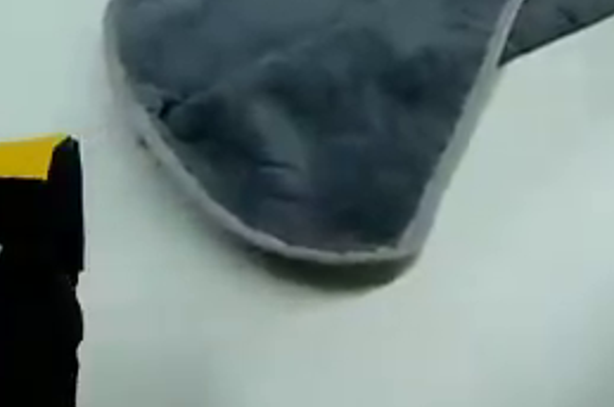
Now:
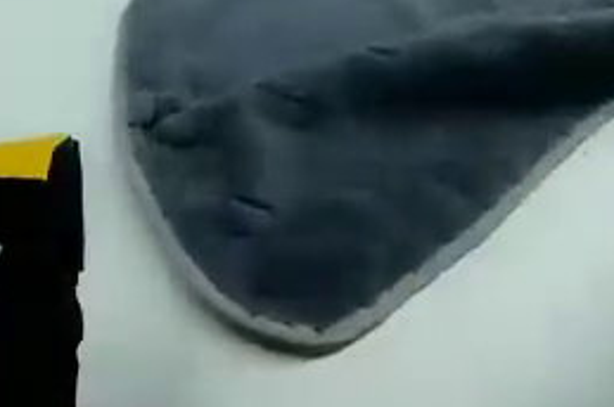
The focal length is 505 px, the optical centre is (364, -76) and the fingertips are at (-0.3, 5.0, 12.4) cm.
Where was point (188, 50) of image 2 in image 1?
[175, 53]
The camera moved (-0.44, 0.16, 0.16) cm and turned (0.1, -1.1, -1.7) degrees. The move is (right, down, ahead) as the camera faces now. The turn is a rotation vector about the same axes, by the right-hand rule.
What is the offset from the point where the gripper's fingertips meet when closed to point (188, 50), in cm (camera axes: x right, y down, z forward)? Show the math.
Same point in image 1: (175, 53)
Lens distortion: too large to triangulate
Depth by eye ≈ 27.6 cm
Right of the camera ≈ -10.3 cm
Down from the camera ≈ 7.4 cm
From the fingertips = (right, down, depth) - fingertips = (-10.3, 7.4, 27.6) - (-0.3, 5.0, 12.4) = (-10.0, 2.4, 15.2) cm
Between the fingers? no
